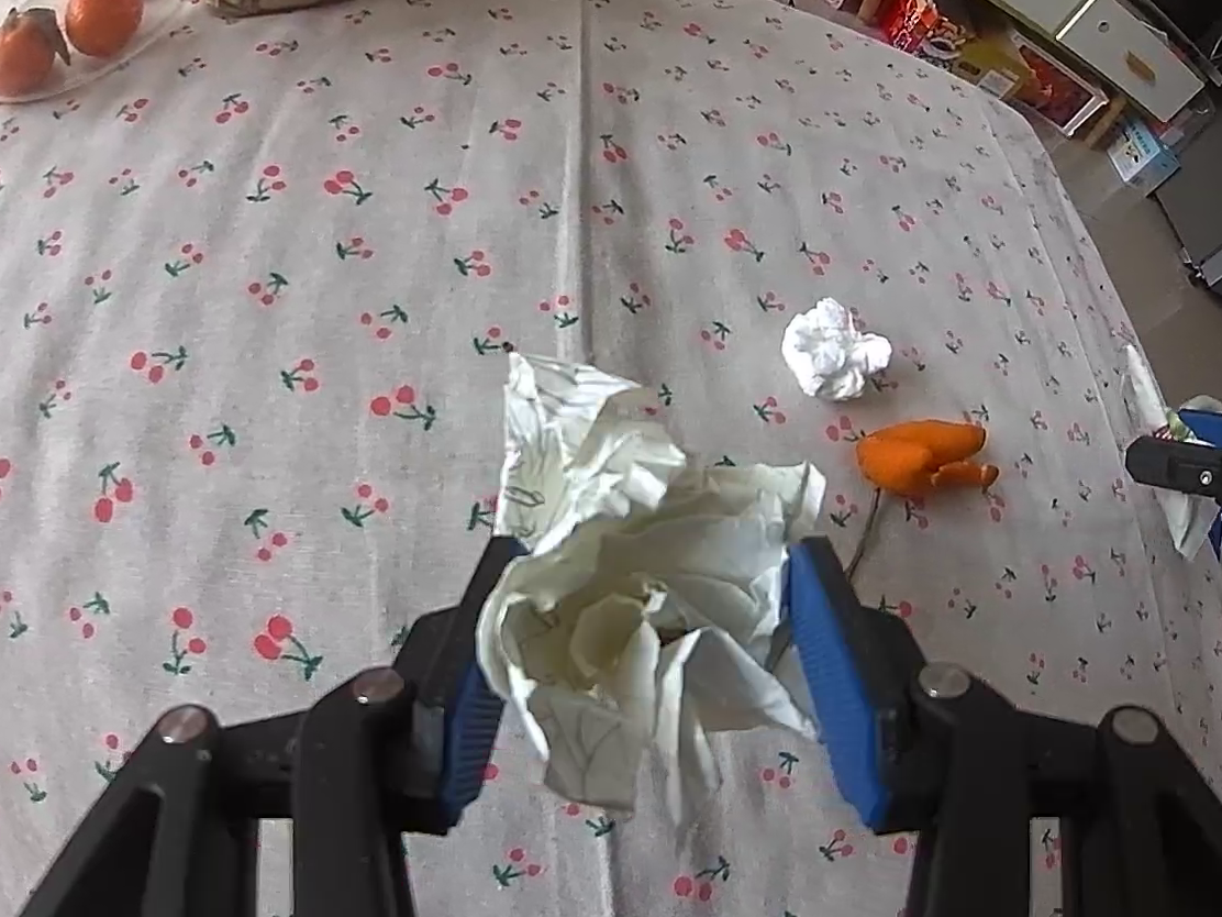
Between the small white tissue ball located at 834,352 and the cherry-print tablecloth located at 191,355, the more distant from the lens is the small white tissue ball.
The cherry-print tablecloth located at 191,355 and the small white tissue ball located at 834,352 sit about 21 centimetres from each other.
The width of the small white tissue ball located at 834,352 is 4 centimetres.
